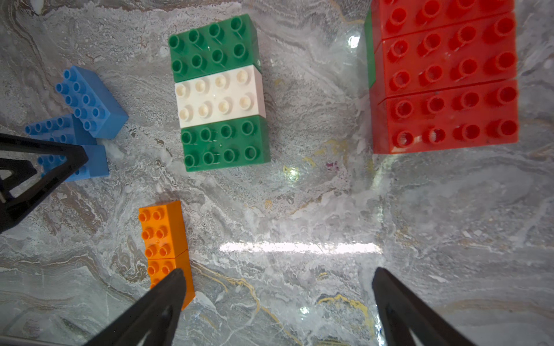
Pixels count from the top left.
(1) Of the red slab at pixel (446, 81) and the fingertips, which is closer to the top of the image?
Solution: The red slab at pixel (446, 81) is nearer the top of the image than the fingertips.
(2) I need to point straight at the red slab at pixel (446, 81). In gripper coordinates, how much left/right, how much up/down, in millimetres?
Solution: The sideways and vertical offset from the gripper's axis to the red slab at pixel (446, 81) is 95 millimetres right and 80 millimetres up.
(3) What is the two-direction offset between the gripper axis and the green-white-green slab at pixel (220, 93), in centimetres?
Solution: Shift 4.2 centimetres left and 7.1 centimetres up.
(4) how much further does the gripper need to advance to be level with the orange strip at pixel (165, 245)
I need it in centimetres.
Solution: About 7.0 centimetres along the axis.
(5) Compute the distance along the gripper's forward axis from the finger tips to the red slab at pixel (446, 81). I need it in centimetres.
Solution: Something like 5.8 centimetres.
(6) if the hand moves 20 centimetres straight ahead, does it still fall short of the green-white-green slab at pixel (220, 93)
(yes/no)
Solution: No.
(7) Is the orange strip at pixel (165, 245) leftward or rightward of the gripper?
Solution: The answer is left.
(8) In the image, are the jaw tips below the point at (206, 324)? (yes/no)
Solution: No.
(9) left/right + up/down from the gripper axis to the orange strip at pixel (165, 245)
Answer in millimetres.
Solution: The gripper should go 106 millimetres left and 53 millimetres down.
